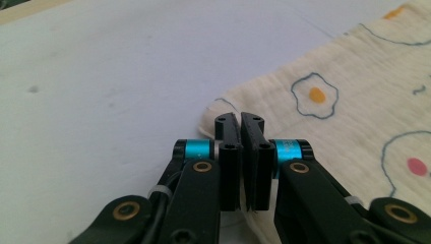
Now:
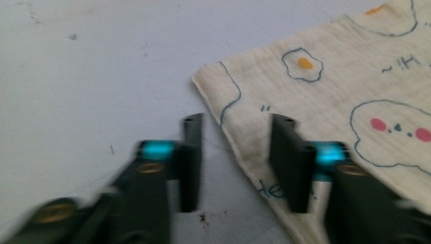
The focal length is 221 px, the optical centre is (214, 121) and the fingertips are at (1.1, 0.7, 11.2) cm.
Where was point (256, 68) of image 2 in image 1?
[262, 102]
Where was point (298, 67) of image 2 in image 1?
[309, 99]
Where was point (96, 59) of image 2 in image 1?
[58, 116]
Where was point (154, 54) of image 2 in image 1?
[120, 103]
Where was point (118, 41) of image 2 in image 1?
[83, 89]
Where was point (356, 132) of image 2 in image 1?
[390, 178]
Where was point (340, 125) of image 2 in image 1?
[370, 169]
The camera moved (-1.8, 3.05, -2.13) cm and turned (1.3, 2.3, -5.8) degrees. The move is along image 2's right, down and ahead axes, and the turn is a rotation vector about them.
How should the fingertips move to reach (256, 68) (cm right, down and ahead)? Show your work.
Match in image 1: (262, 102)
Lens distortion: small
With the camera's turn undone = (262, 102) rotated by (-1.3, -2.3, 5.8) degrees = (254, 112)
Disparity in y = 112 - 68 = 44 px
Pixels from centre = 112 - 121 = -9 px
Depth = (focal length * move down - pixels from centre * move ahead) / disparity = (221 * 3.05 - (-9) * (-2.13)) / 44 = (674.05 - 19.17) / 44 = 654.88 / 44 = 14.9 cm
Right of the camera = (x - centre x) * depth / focal length = (256 - 214) * 14.9 / 221 = 2.8 cm
Down from the camera = (y - centre y) * depth / focal length = (68 - 121) * 14.9 / 221 = -3.6 cm
From the fingertips = (right, down, depth) - fingertips = (2.8, -3.6, 14.9) - (1.1, 0.7, 11.2) = (1.7, -4.3, 3.7) cm
If I closed now, would that point be between the fingertips? no
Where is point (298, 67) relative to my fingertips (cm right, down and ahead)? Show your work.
Match in image 1: (309, 99)
Lens distortion: small
With the camera's turn undone = (309, 99) rotated by (-1.3, -2.3, 5.8) degrees = (300, 113)
Disparity in y = 113 - 67 = 46 px
Pixels from centre = 113 - 121 = -8 px
Depth = (focal length * move down - pixels from centre * move ahead) / disparity = (221 * 3.05 - (-8) * (-2.13)) / 46 = (674.05 - 17.04) / 46 = 657.01 / 46 = 14.3 cm
Right of the camera = (x - centre x) * depth / focal length = (298 - 214) * 14.3 / 221 = 5.4 cm
Down from the camera = (y - centre y) * depth / focal length = (67 - 121) * 14.3 / 221 = -3.5 cm
From the fingertips = (right, down, depth) - fingertips = (5.4, -3.5, 14.3) - (1.1, 0.7, 11.2) = (4.3, -4.2, 3.1) cm
If I closed now, would that point be between the fingertips? no
